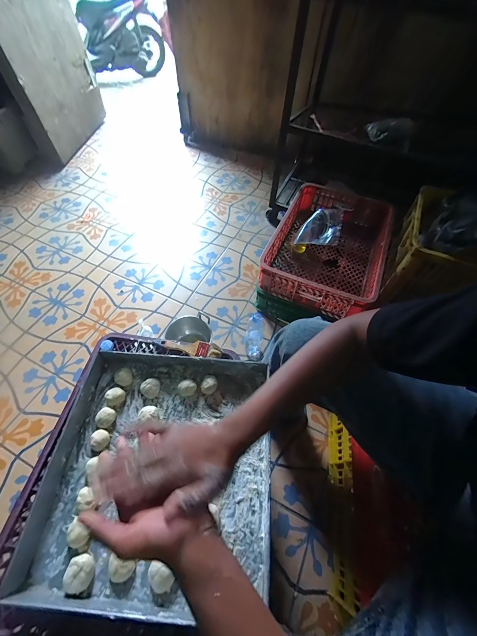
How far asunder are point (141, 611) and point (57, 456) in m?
0.330

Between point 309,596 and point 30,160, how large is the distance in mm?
2593

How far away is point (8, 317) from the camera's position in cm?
107.5

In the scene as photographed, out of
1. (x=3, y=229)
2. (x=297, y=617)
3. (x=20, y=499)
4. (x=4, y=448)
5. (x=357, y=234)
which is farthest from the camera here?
(x=3, y=229)

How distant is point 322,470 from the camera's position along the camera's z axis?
32.66 inches

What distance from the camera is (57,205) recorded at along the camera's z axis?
155.7 centimetres

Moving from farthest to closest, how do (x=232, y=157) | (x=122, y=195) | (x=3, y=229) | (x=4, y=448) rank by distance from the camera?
(x=232, y=157), (x=122, y=195), (x=3, y=229), (x=4, y=448)

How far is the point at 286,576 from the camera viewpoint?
2.280 feet

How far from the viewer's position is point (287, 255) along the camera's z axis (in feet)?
3.796

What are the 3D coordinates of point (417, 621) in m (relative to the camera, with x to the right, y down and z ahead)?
(0.221, 0.375, 0.322)

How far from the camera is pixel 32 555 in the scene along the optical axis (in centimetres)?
48.6

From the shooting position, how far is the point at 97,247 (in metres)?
1.354

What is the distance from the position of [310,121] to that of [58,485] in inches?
65.38

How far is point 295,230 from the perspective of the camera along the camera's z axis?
4.112 ft

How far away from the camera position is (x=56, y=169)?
5.966 ft

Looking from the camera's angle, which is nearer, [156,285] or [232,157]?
[156,285]

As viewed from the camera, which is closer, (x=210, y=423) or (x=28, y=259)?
(x=210, y=423)

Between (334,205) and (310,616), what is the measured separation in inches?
57.97

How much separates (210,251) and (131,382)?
0.872m

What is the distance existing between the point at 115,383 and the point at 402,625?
0.656 meters

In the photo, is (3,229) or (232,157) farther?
(232,157)

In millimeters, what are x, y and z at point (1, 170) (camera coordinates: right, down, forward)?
(-1545, -963, 1668)

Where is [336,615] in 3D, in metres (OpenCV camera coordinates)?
(0.245, 0.742, 0.649)
